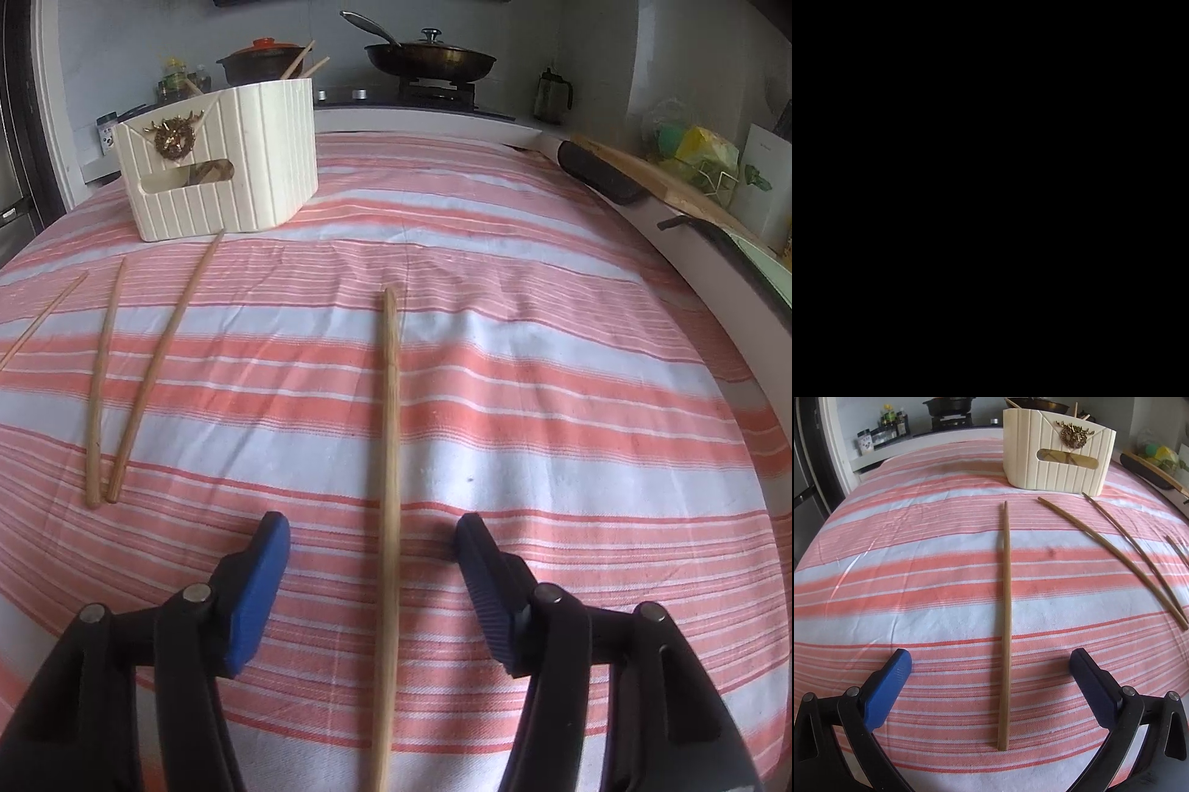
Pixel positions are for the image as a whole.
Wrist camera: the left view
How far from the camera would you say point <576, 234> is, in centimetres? 30 centimetres
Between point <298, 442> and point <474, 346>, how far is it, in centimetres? 10 centimetres
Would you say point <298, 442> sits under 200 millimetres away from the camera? yep
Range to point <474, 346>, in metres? 0.18 metres
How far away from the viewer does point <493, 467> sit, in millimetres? 138 millimetres
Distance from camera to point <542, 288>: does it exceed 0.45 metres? nope
